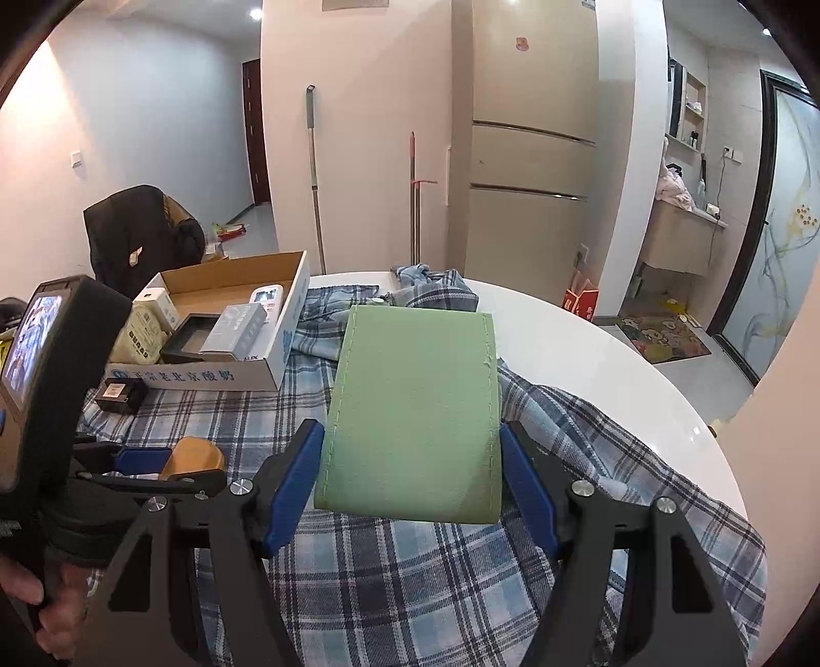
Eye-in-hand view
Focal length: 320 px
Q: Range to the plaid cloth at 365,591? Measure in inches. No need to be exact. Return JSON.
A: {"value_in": 5}
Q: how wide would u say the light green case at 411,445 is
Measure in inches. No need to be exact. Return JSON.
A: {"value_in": 3}
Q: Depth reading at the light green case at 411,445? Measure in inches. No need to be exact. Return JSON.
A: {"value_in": 5}
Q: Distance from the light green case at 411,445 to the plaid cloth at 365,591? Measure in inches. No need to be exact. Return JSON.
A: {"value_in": 4}
